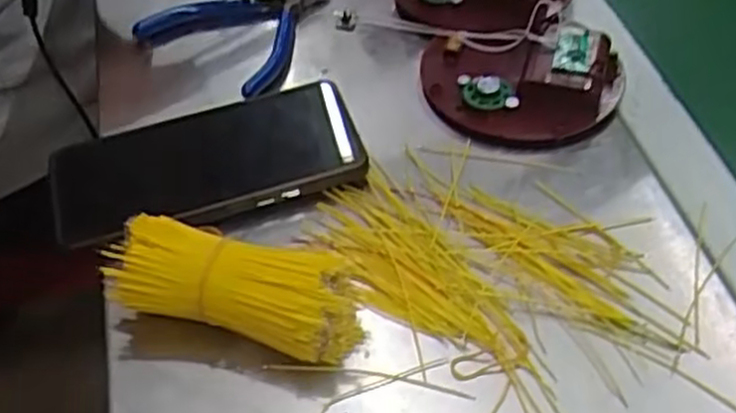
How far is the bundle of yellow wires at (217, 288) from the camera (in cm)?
35.7
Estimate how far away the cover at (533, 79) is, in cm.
45.1
